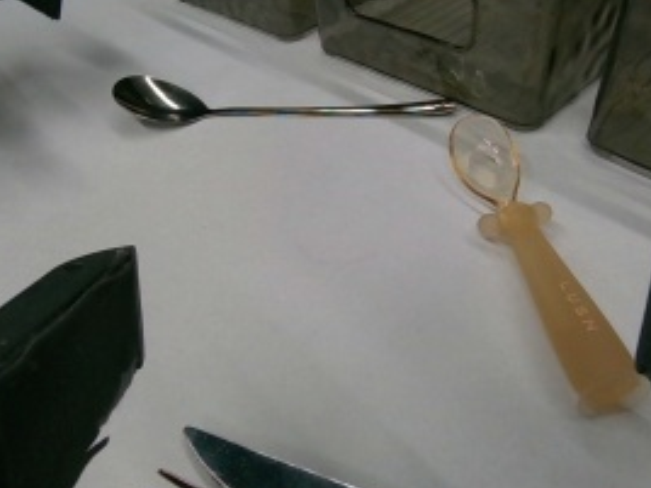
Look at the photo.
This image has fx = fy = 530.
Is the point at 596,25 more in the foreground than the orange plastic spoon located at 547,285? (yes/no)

No

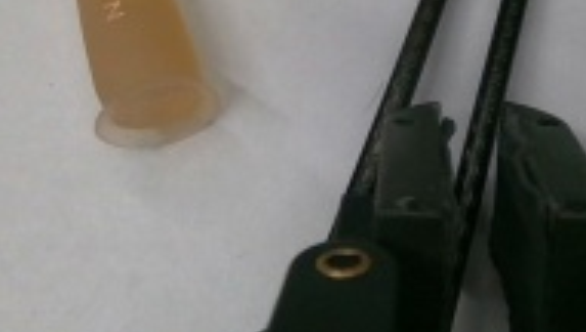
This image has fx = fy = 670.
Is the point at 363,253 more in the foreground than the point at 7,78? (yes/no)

Yes

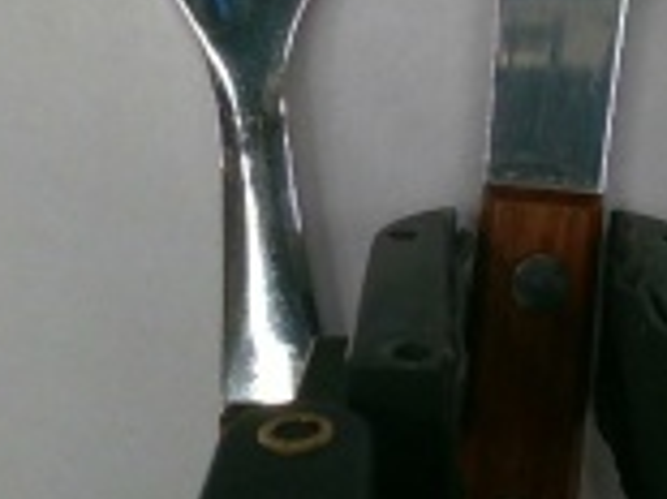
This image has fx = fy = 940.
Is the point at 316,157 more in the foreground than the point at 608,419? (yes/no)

No

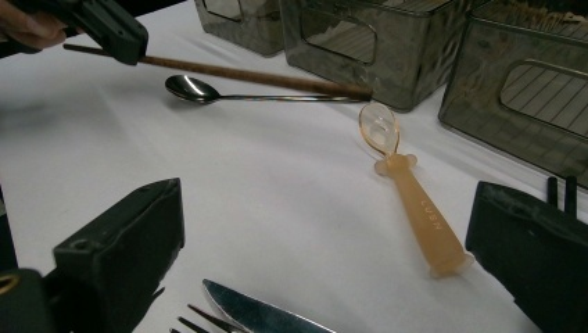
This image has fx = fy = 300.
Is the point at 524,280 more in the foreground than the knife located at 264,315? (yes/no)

Yes

